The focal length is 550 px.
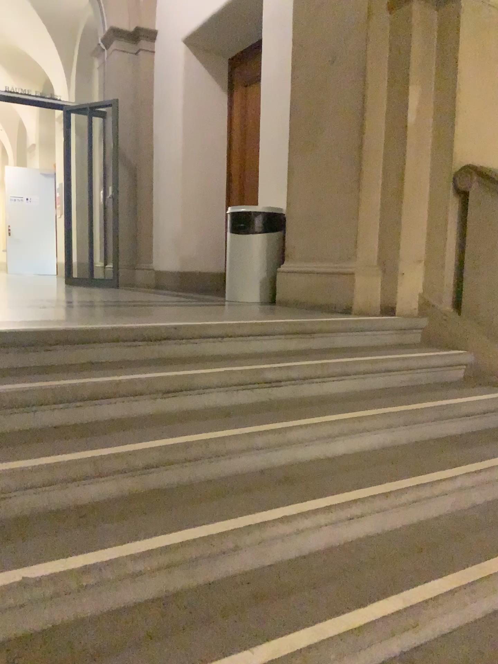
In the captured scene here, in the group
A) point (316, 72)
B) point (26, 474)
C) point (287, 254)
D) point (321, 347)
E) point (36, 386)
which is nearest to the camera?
point (26, 474)

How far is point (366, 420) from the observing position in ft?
7.13

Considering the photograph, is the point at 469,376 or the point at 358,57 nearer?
the point at 469,376

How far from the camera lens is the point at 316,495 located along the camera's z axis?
1.75 metres

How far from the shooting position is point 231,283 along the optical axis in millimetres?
4367

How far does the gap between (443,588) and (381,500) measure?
1.13ft

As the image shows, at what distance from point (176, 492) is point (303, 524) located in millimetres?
408

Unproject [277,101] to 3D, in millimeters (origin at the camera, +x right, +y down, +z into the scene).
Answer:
(237, -1793, 4422)

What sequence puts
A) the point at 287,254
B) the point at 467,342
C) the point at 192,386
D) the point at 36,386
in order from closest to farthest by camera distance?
the point at 36,386 → the point at 192,386 → the point at 467,342 → the point at 287,254

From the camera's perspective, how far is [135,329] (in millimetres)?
2369

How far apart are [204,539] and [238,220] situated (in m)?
3.13

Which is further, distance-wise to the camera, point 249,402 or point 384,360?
point 384,360

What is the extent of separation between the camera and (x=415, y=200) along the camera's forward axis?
316cm

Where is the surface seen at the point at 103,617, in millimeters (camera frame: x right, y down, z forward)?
(-359, 728, 1371)

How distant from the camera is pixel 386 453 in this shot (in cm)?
215

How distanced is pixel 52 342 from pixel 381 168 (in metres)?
2.11

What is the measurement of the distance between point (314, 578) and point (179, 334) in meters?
1.23

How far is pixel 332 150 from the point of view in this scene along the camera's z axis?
3.33m

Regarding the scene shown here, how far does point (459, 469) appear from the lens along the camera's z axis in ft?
6.56

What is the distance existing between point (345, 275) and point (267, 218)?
3.53 ft

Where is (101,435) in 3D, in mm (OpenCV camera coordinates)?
(-473, 358, 1777)

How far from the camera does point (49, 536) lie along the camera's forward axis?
1442 mm

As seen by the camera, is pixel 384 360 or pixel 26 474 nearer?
pixel 26 474
